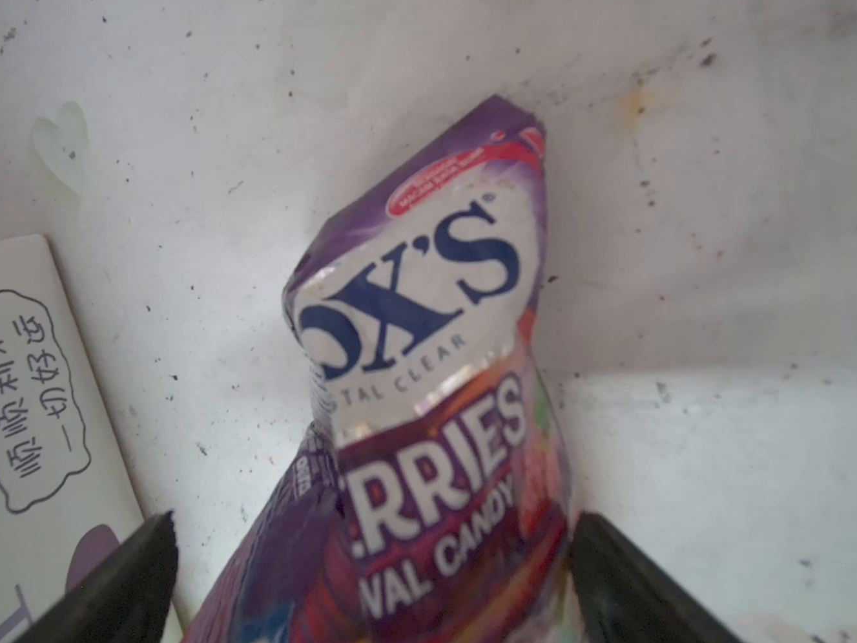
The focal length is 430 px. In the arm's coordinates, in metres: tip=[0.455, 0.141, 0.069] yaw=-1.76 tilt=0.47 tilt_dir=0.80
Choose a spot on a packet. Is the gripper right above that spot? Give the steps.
Packet: at (401, 549)
Spot straight below the gripper: (369, 539)
Error right in the picture: about 0.015 m
Error up in the picture: about 0.021 m (as if seen from straight overhead; perspective puts the point's pixel below the landing spot)
Picture right, in the arm's axes = (cos(yaw), sin(yaw)) = (cos(-1.76), sin(-1.76)) = (-0.188, -0.982)
Picture up, in the arm's axes = (-sin(yaw), cos(yaw)) = (0.982, -0.188)
Move = error right * picture right + error up * picture up = 0.015 * (-0.188, -0.982) + 0.021 * (0.982, -0.188) = (0.018, -0.019) m
New position = tip + move = (0.455, 0.141) + (0.018, -0.019) = (0.473, 0.122) m
Distance to move = sqrt(0.018^2 + (-0.019)^2) = 0.026 m
Lined up (within 0.02 m)? 0.026 >= 0.02, so no
